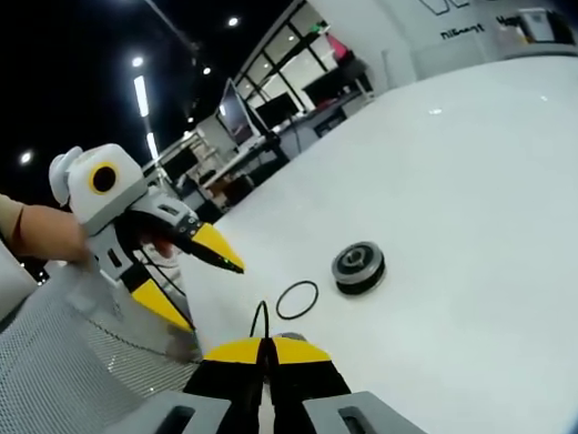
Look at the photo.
<question>How far away from the viewer does the spot at [398, 119] sit?</question>
<answer>Relative to the camera, the spot at [398, 119] sits at a depth of 0.49 metres.</answer>
<question>How far back from the lens is the spot at [249, 94]?</question>
<answer>The distance between the lens and the spot at [249, 94] is 4.18 metres.</answer>
<question>The spot at [399, 384] and the spot at [191, 182]: which one is nearer to the camera?</question>
<answer>Looking at the spot at [399, 384] and the spot at [191, 182], what sits nearer the lens is the spot at [399, 384].</answer>
<question>Figure out the depth difference between the spot at [280, 34] and the closer spot at [408, 86]</question>
<answer>The depth of the spot at [280, 34] minus the depth of the spot at [408, 86] comes out to 2.03 metres.</answer>
<question>How far does the spot at [191, 182] sit from the spot at [249, 94]?</question>
<answer>The distance of the spot at [249, 94] from the spot at [191, 182] is about 2.17 metres.</answer>
